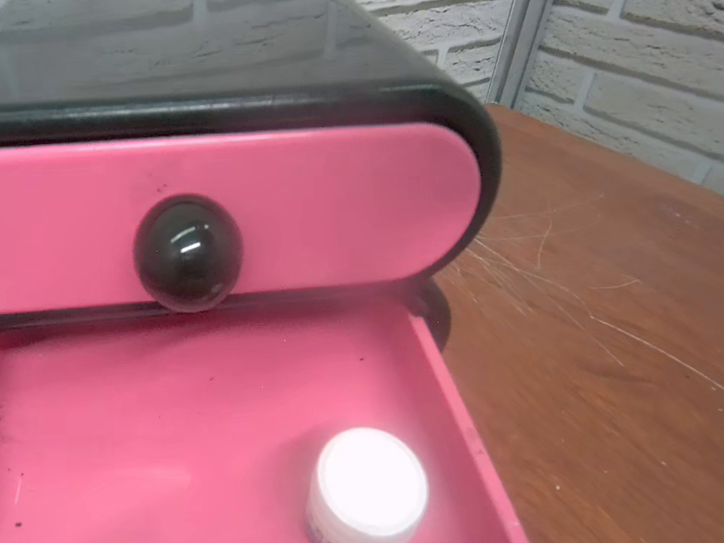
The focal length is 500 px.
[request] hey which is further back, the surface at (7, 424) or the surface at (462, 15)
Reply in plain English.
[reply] The surface at (462, 15) lies farther out.
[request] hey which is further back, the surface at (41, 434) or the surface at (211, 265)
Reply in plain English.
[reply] The surface at (41, 434) lies farther out.
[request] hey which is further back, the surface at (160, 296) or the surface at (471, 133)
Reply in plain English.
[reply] The surface at (471, 133) lies farther out.
